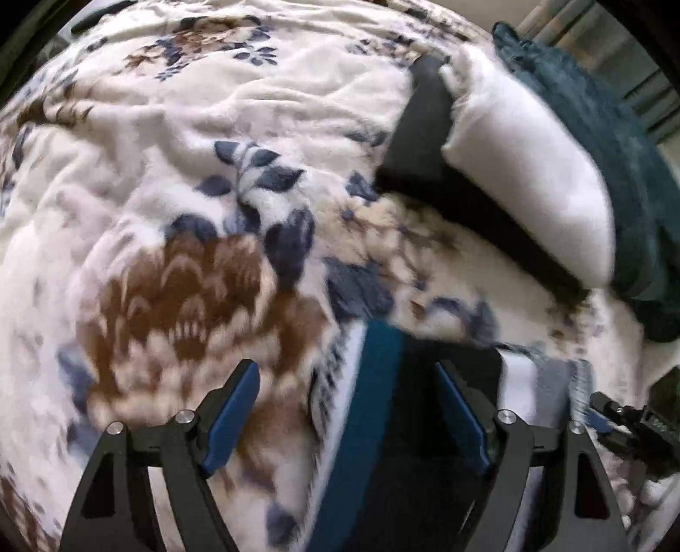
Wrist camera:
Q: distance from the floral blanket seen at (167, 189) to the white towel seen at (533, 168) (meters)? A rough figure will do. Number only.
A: 0.24
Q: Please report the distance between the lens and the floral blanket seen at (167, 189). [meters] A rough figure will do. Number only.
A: 0.13
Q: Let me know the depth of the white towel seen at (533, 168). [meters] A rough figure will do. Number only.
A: 0.14
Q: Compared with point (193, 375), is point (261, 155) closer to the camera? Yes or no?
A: no
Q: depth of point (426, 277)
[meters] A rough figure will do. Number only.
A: 0.17
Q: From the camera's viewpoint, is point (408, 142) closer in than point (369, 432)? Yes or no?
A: no
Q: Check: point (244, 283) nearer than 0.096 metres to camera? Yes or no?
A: no
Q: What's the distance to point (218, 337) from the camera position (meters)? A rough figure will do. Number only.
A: 0.12
